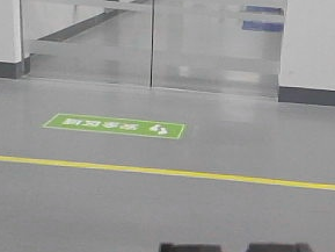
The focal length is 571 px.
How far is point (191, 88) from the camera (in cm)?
399.4
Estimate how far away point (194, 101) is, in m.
3.747
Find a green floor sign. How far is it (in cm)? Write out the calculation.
Location: (115, 127)
Opposite edges: (48, 120), (183, 131)
Size in the image = √((183 - 48)² + (131 - 120)²) = 135 px
Actual size ≈ 74.6 cm
Depth = focal length × actual size / size in the image = 571 × 74.6 / 135 = 315.5 cm
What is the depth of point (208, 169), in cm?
266.1
